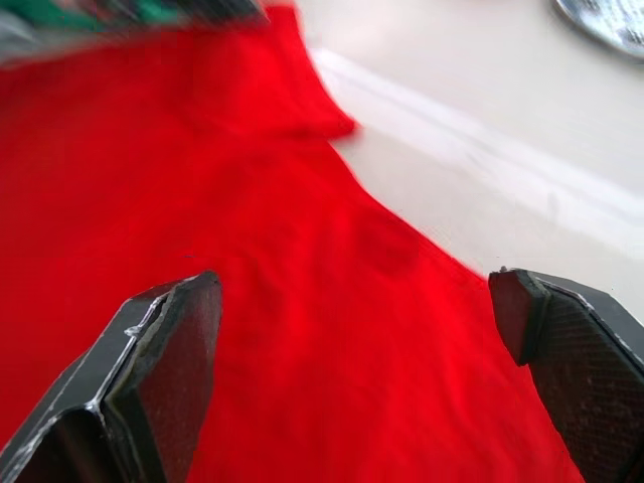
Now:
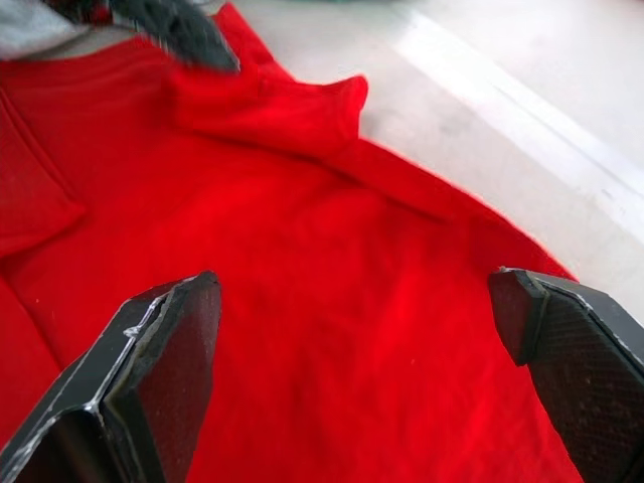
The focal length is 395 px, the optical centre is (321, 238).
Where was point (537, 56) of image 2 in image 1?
[379, 46]
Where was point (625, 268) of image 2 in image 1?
[498, 226]
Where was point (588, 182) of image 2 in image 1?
[448, 153]
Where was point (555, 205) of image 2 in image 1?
[423, 182]
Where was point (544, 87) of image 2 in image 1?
[391, 72]
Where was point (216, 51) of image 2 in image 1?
moved
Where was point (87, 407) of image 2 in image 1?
on the gripper
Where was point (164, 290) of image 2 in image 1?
on the gripper
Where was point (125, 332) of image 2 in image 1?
on the gripper
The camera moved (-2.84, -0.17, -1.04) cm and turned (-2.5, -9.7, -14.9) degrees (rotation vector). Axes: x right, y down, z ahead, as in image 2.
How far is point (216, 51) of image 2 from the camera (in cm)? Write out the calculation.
Match in image 1: it moved, so can't triangulate
Depth: about 21.3 cm
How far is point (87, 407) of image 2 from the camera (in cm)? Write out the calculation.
Match in image 1: it moves with the camera, so can't triangulate
Depth: about 5.2 cm
